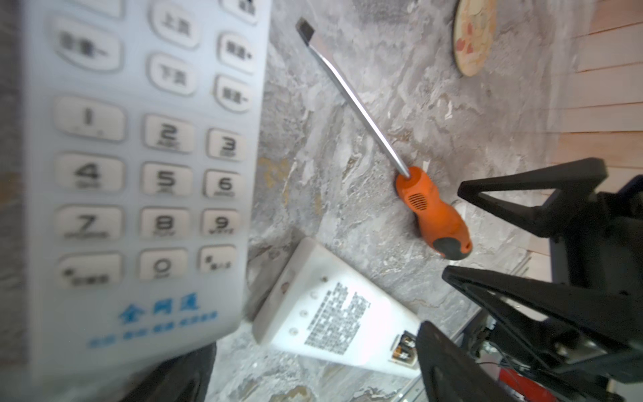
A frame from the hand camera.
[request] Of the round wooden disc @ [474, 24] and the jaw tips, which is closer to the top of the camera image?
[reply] the round wooden disc @ [474, 24]
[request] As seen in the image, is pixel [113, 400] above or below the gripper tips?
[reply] below
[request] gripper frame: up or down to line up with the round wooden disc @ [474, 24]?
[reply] up
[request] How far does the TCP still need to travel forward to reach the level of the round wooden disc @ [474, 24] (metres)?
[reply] approx. 0.135 metres
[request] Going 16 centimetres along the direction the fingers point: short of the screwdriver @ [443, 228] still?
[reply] nope
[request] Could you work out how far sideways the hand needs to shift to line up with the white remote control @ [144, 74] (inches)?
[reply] 1.5 inches to the left
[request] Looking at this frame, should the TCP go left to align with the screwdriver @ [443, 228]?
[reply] nope
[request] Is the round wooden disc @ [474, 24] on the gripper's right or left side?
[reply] right
